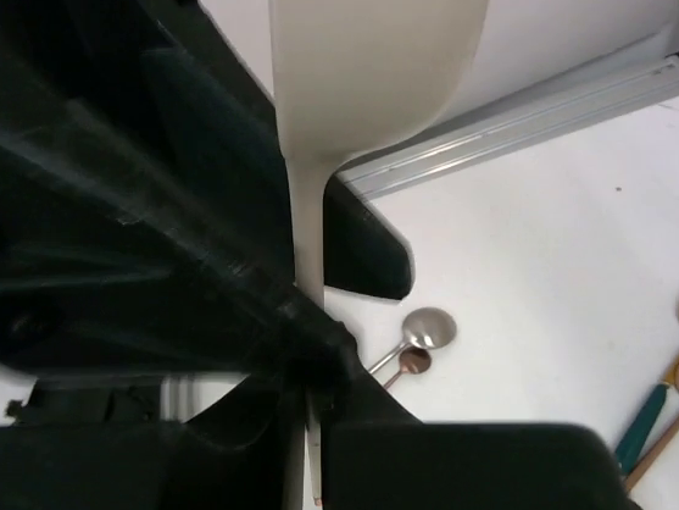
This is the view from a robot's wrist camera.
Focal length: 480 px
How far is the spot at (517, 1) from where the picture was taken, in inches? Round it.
Approx. 22 inches.

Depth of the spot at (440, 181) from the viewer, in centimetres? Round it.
Approx. 57 centimetres.

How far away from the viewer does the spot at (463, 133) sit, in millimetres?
Approx. 619 millimetres.

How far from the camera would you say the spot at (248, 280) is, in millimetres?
Approx. 86 millimetres.

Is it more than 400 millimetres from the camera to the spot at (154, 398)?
Yes.

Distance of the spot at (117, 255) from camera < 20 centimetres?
Yes.

